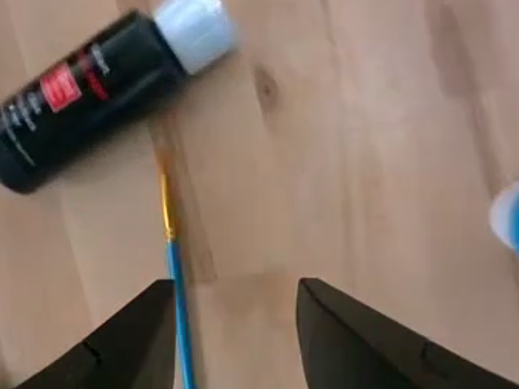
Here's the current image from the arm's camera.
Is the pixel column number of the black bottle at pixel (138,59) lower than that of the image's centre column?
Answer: yes
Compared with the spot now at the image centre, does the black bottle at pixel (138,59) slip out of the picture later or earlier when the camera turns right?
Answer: earlier
